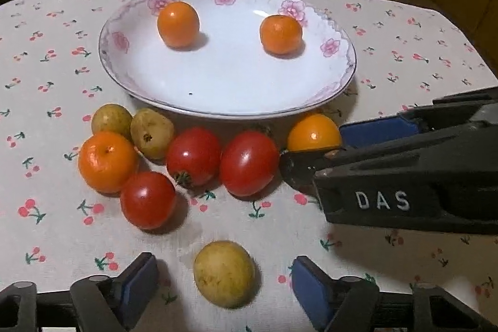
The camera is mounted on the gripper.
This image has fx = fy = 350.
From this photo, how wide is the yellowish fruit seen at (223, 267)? 1.1 inches.
